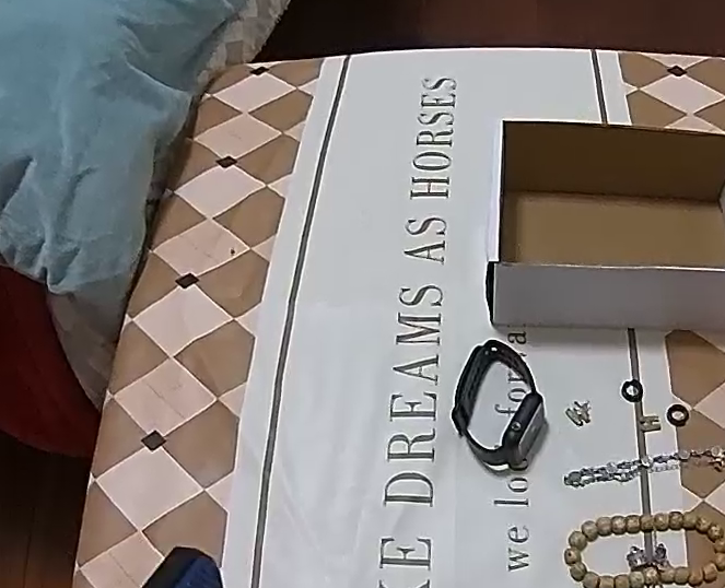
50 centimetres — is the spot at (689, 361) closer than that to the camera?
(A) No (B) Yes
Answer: B
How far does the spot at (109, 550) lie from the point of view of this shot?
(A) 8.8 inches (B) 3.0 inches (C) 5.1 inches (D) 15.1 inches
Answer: D
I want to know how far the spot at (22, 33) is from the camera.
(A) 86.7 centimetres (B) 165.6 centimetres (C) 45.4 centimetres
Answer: C
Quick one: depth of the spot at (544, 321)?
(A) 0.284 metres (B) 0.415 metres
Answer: B
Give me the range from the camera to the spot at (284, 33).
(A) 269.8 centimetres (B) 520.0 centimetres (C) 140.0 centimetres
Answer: C
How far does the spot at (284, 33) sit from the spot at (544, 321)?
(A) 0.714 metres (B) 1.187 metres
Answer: B
